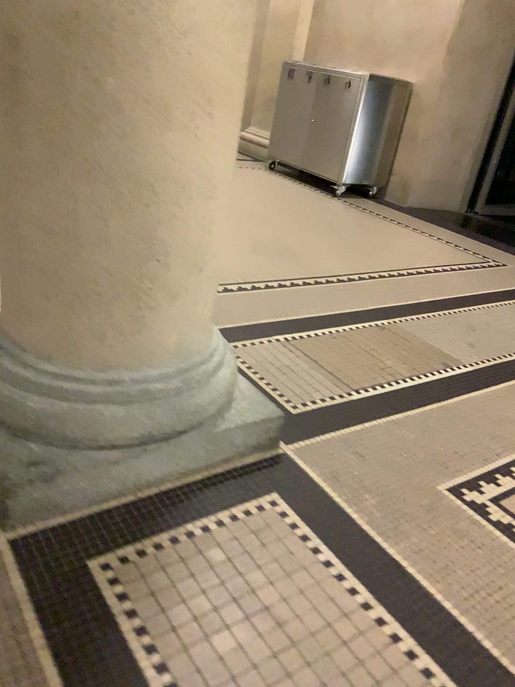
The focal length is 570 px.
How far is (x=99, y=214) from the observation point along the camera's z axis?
113 cm

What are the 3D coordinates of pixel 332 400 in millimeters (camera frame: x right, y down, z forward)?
(248, 208, 1865)

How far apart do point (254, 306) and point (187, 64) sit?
1490 mm

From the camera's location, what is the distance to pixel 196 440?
1396 millimetres

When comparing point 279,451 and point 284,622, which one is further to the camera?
point 279,451

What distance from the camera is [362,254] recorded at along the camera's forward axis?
3.53 m

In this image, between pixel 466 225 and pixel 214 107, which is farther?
pixel 466 225

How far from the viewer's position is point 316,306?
2.62 meters

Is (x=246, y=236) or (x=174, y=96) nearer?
(x=174, y=96)

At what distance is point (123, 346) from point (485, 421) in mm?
1267

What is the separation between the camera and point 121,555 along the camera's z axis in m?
1.16

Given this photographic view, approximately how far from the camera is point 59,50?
102 cm

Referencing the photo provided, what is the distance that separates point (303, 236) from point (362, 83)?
1.97 meters

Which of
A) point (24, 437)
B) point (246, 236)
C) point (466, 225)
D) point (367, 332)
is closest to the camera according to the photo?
point (24, 437)

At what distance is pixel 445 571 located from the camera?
1.26 m

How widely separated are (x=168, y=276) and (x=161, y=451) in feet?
1.35

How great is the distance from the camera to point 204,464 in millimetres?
1419

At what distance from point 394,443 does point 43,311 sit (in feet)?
3.46

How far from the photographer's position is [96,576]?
1104 millimetres

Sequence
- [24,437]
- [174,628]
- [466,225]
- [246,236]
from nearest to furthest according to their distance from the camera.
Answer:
[174,628] < [24,437] < [246,236] < [466,225]

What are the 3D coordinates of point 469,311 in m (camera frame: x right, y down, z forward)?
(1.08, -0.13, 2.90)

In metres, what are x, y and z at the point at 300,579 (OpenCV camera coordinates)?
(0.09, 0.50, 1.18)

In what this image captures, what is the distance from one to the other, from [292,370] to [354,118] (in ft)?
11.6
